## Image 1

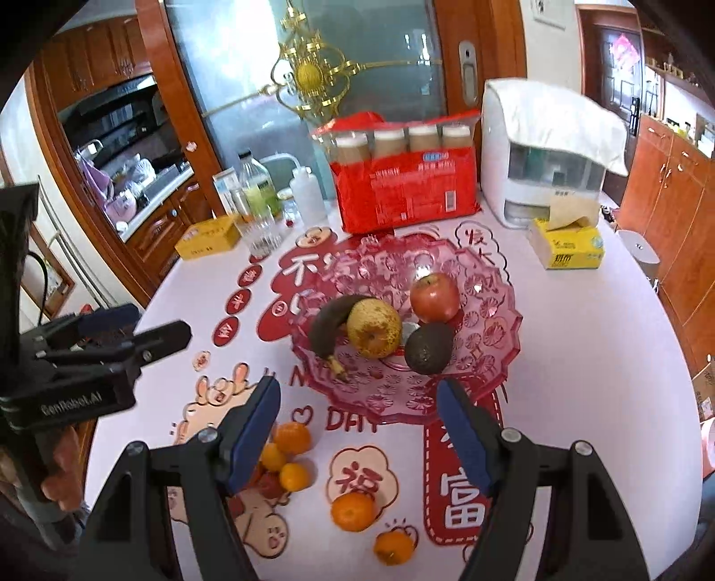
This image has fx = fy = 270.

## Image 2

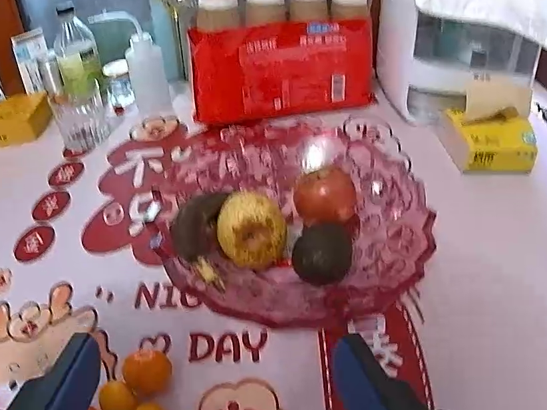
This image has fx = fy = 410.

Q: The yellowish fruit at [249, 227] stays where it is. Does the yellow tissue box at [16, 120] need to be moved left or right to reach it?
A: Right.
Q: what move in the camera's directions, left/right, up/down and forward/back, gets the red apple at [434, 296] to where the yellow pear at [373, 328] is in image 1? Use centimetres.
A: Left by 7.7 centimeters; down by 3.7 centimeters; back by 2.0 centimeters.
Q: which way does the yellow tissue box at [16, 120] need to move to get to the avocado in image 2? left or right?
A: Right.
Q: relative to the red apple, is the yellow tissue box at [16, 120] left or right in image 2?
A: Left.
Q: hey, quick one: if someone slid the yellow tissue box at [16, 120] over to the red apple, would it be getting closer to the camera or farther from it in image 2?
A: Closer.
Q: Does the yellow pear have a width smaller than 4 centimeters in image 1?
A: Nope.
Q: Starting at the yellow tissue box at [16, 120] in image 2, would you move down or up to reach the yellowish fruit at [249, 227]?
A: Down.
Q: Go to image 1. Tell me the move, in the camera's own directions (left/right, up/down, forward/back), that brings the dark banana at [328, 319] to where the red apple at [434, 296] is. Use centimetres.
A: Right by 13.1 centimeters; up by 2.8 centimeters; forward by 0.2 centimeters.
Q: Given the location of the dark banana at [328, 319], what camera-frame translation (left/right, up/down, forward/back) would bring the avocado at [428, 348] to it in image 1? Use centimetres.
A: Left by 11.3 centimeters; up by 3.1 centimeters; forward by 3.5 centimeters.
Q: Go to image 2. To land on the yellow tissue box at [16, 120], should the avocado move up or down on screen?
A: Up.
